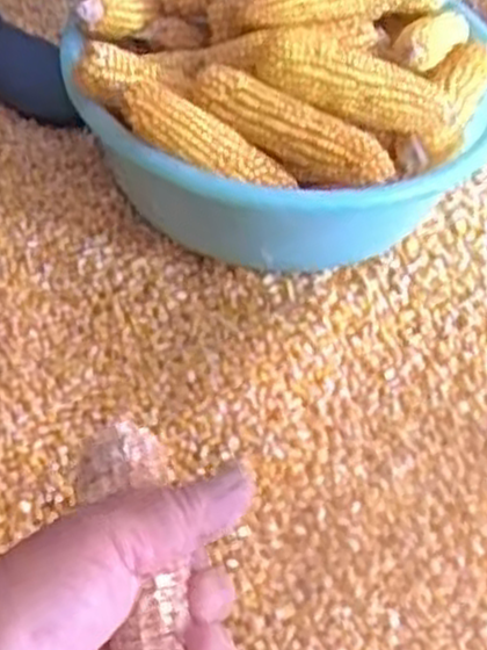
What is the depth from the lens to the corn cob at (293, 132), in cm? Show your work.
Edges: (194, 79), (394, 178)
Actual size across the view ≈ 19.5 cm
Size in pixels = √((394 − 194)² + (178 − 79)²) = 223 px
Focal length ≈ 930 px
Distance from the camera = focal length × actual size / size in pixels = 930 × 19.5 / 223 = 81.3 cm
